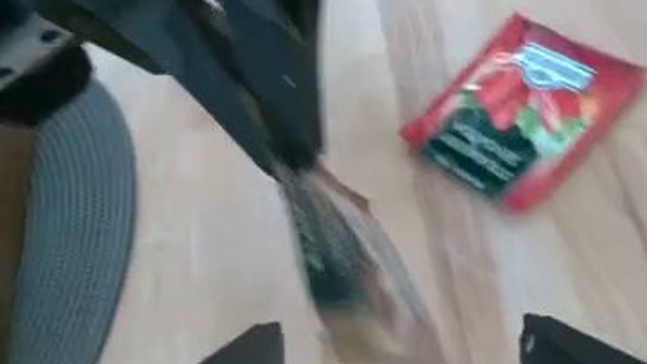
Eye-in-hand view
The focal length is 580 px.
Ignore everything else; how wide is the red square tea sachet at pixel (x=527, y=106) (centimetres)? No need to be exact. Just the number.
7

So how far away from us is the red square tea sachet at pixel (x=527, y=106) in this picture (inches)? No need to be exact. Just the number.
9

